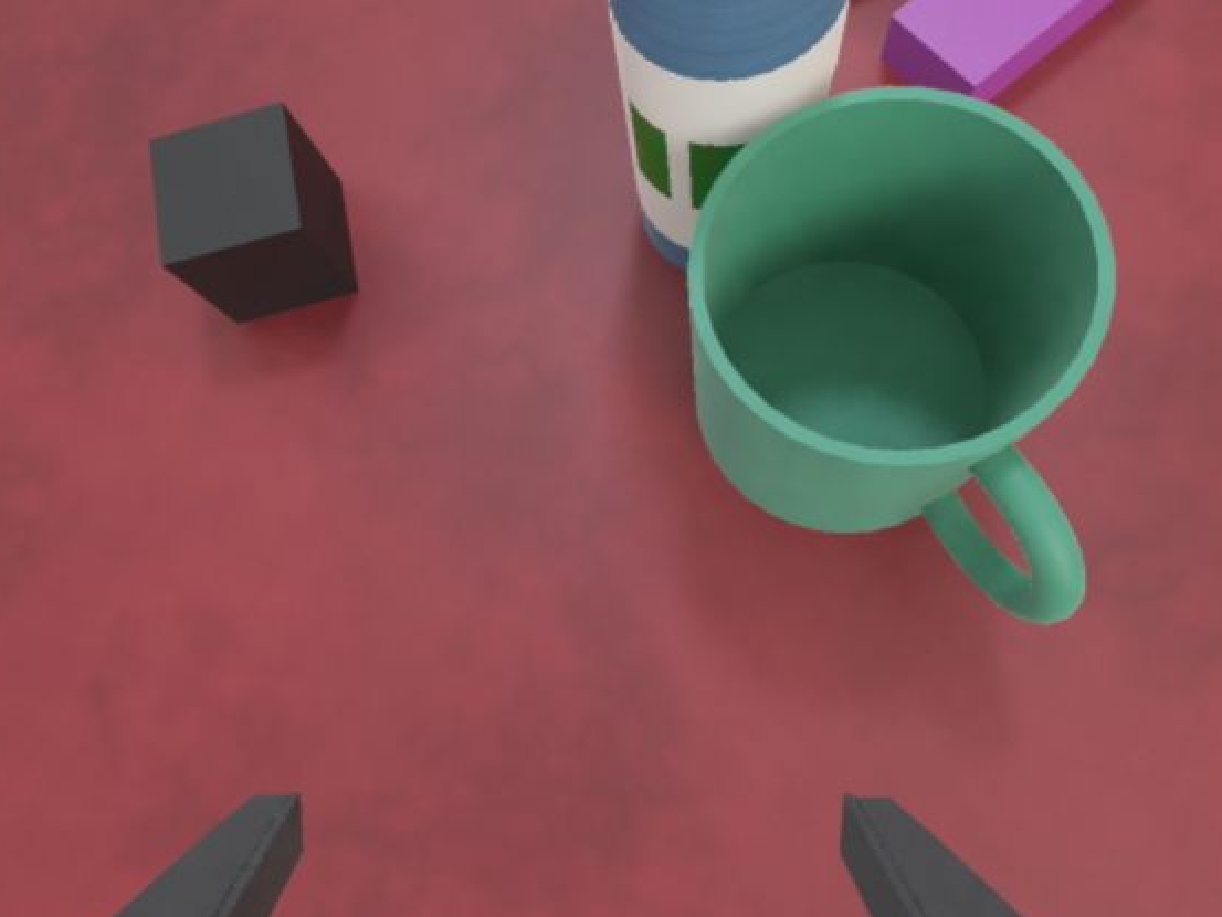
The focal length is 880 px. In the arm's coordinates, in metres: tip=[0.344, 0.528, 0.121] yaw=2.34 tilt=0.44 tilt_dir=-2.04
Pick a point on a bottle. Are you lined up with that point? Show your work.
Bottle: pixel (717, 60)
Spot straight below the gripper: (640, 754)
Offset right in the image ≈ 0.025 m
Offset up in the image ≈ 0.140 m
Image right, in the arm's axes = (cos(yaw), sin(yaw)) = (cos(2.34), sin(2.34)) = (-0.696, 0.718)
Image up, in the arm's axes = (-sin(yaw), cos(yaw)) = (-0.718, -0.696)
Move = offset right * image right + offset up * image up = 0.025 * (-0.696, 0.718) + 0.140 * (-0.718, -0.696) = (-0.118, -0.079) m
Target = tip + move = (0.344, 0.528) + (-0.118, -0.079) = (0.226, 0.449) m
Length of the move = sqrt((-0.118)^2 + (-0.079)^2) = 0.142 m
Lined up (within 0.02 m)? 0.142 >= 0.02, so no
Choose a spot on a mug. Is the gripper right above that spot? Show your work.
Mug: pixel (900, 323)
Spot straight below the gripper: (640, 754)
Offset right in the image ≈ 0.077 m
Offset up in the image ≈ 0.121 m
Image right, in the arm's axes = (cos(yaw), sin(yaw)) = (cos(2.34), sin(2.34)) = (-0.696, 0.718)
Image up, in the arm's axes = (-sin(yaw), cos(yaw)) = (-0.718, -0.696)
Move = offset right * image right + offset up * image up = 0.077 * (-0.696, 0.718) + 0.121 * (-0.718, -0.696) = (-0.140, -0.029) m
Target = tip + move = (0.344, 0.528) + (-0.140, -0.029) = (0.204, 0.499) m
Length of the move = sqrt((-0.140)^2 + (-0.029)^2) = 0.143 m
Lined up (within 0.02 m)? 0.143 >= 0.02, so no
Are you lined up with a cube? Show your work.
Cube: pixel (253, 215)
Spot straight below the gripper: (640, 754)
Offset right in the image ≈ -0.105 m
Offset up in the image ≈ 0.148 m
Image right, in the arm's axes = (cos(yaw), sin(yaw)) = (cos(2.34), sin(2.34)) = (-0.696, 0.718)
Image up, in the arm's axes = (-sin(yaw), cos(yaw)) = (-0.718, -0.696)
Move = offset right * image right + offset up * image up = -0.105 * (-0.696, 0.718) + 0.148 * (-0.718, -0.696) = (-0.033, -0.178) m
Target = tip + move = (0.344, 0.528) + (-0.033, -0.178) = (0.311, 0.350) m
Length of the move = sqrt((-0.033)^2 + (-0.178)^2) = 0.181 m
Lined up (within 0.02 m)? 0.181 >= 0.02, so no
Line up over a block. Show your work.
Block: pixel (1004, 14)
Spot straight below the gripper: (640, 754)
Offset right in the image ≈ 0.109 m
Offset up in the image ≈ 0.209 m
Image right, in the arm's axes = (cos(yaw), sin(yaw)) = (cos(2.34), sin(2.34)) = (-0.696, 0.718)
Image up, in the arm's axes = (-sin(yaw), cos(yaw)) = (-0.718, -0.696)
Move = offset right * image right + offset up * image up = 0.109 * (-0.696, 0.718) + 0.209 * (-0.718, -0.696) = (-0.226, -0.067) m
Target = tip + move = (0.344, 0.528) + (-0.226, -0.067) = (0.118, 0.461) m
Length of the move = sqrt((-0.226)^2 + (-0.067)^2) = 0.236 m
Lined up to begin with (within 0.02 m)? 0.236 >= 0.02, so no
